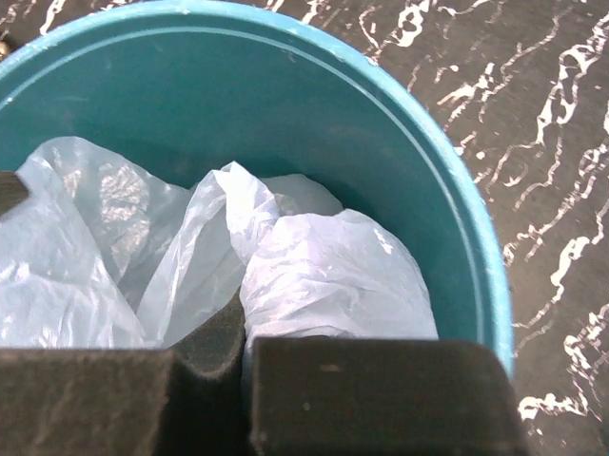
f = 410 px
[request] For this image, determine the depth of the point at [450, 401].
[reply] Its depth is about 3.1 centimeters.
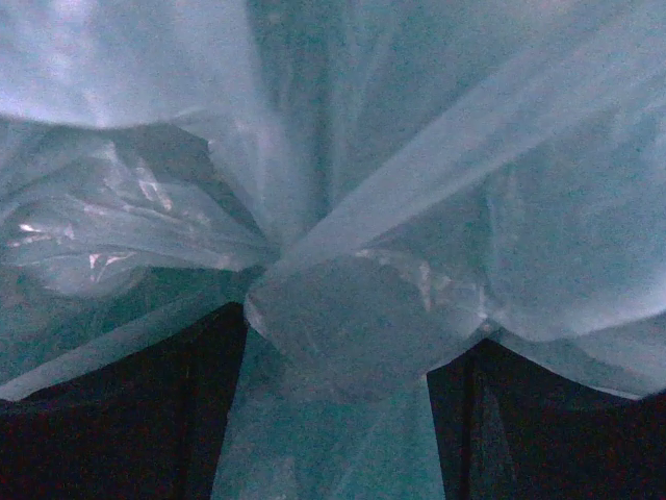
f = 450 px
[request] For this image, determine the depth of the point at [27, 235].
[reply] Its depth is about 12.5 centimeters.
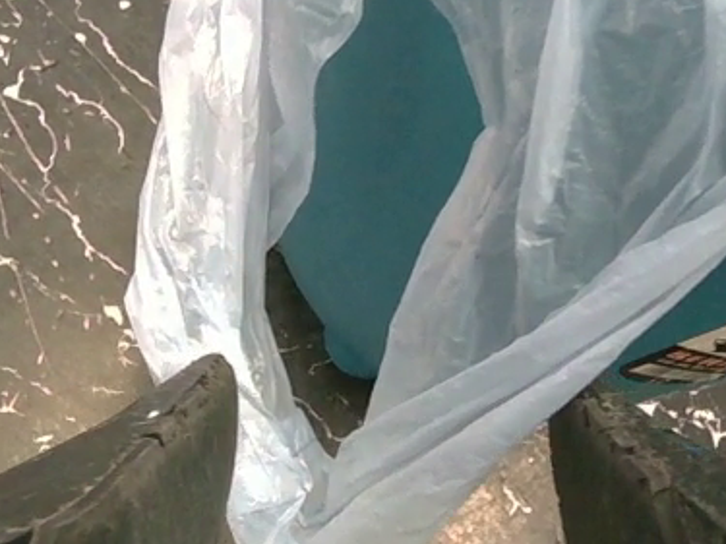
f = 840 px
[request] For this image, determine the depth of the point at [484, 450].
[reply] Its depth is about 12.0 centimeters.
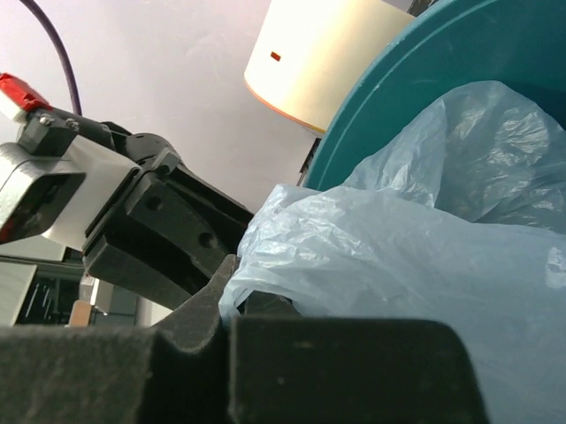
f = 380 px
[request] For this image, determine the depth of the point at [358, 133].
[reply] Its depth is about 24.9 centimeters.
